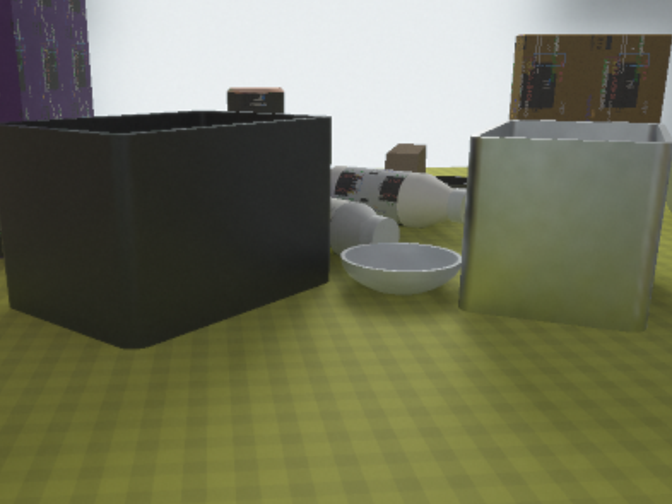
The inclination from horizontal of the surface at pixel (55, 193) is 90°.
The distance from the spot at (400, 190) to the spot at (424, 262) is 6 inches.
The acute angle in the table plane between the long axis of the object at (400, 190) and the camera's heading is 55°.
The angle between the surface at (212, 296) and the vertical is 0°.
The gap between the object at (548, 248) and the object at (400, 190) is 3 inches.
